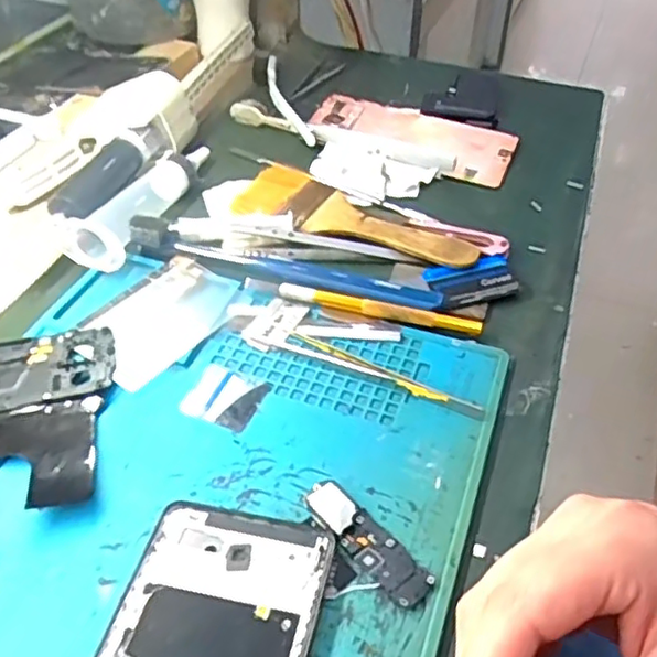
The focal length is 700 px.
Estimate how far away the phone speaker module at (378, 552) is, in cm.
29.5
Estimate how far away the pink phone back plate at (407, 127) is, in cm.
54.7
